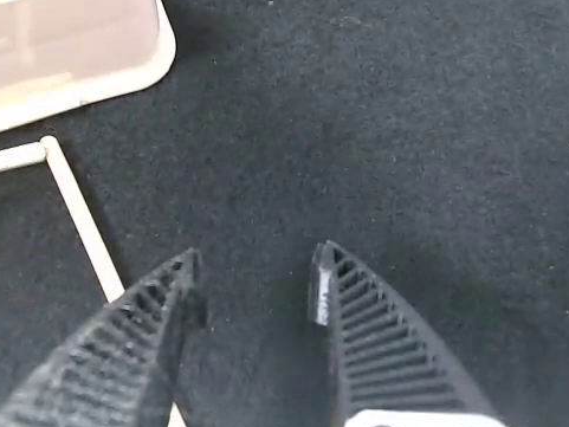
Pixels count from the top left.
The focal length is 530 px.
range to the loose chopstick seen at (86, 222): 0.175 metres
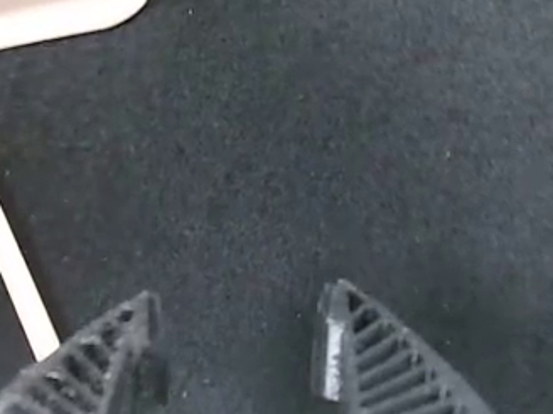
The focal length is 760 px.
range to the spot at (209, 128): 0.187 metres
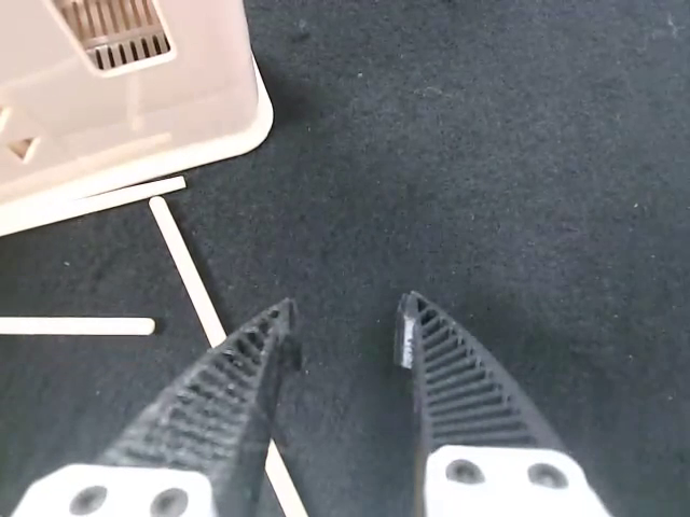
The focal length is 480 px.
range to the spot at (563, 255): 0.185 metres
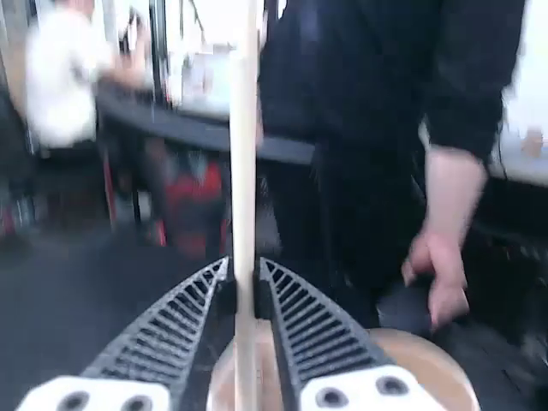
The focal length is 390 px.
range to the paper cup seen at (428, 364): 0.235 metres
